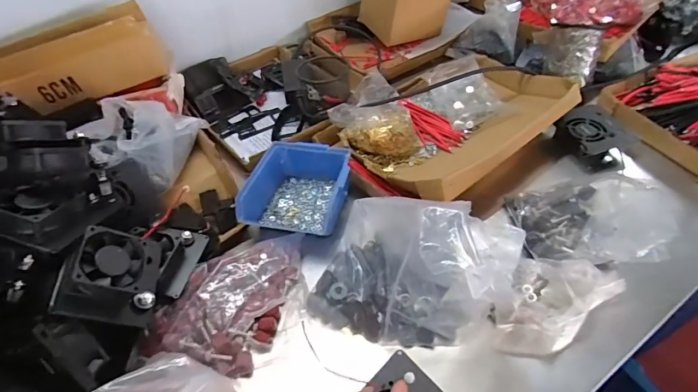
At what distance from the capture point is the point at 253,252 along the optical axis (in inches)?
20.41

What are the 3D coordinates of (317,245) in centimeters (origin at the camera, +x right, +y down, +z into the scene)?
(-4.1, 6.4, 55.3)

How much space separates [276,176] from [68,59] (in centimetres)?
34.1

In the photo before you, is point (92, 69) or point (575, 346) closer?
point (575, 346)

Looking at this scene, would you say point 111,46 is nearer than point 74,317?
No

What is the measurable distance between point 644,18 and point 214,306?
0.897 meters

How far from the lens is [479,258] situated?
343mm

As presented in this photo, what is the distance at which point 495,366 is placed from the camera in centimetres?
41.7

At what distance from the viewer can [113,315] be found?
1.342 feet

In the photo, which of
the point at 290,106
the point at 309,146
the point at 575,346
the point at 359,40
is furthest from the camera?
the point at 359,40

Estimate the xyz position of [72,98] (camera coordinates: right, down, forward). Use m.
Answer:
(-0.418, -0.149, 0.627)

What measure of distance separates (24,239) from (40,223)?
0.018 metres

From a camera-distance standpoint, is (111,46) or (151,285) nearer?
(151,285)

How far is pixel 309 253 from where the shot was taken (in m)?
0.549

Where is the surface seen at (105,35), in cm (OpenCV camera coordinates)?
(-34.7, -22.9, 58.5)

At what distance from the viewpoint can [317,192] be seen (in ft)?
1.995

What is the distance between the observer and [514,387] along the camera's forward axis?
40.1 cm

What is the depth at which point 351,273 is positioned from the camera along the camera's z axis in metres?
0.468

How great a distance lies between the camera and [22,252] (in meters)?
0.401

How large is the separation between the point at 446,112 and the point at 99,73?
53.6cm

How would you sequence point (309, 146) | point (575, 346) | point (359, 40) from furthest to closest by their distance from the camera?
point (359, 40) > point (309, 146) > point (575, 346)

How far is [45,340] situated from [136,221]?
0.578 ft

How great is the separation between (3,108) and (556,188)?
62.6 cm
